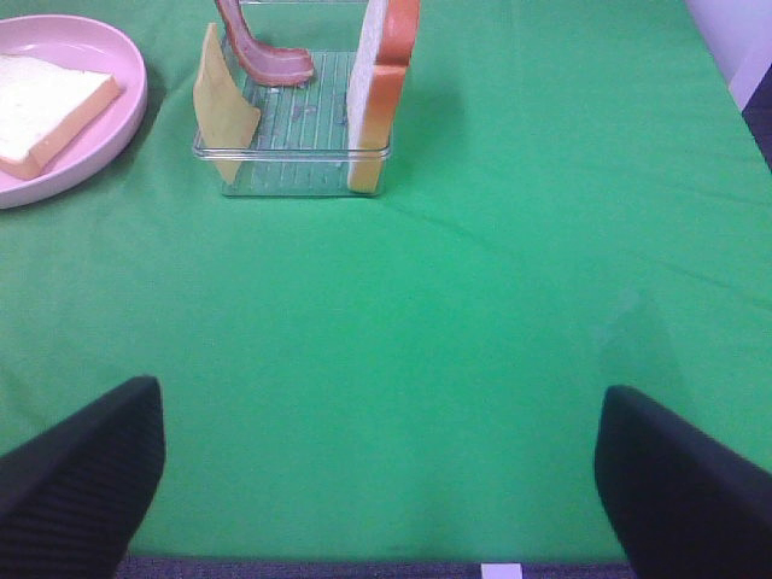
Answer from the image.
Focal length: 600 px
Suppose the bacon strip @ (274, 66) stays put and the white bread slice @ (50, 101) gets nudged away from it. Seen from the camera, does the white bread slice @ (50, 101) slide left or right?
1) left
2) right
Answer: 1
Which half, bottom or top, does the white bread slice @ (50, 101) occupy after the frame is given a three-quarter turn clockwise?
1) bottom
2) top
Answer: 1
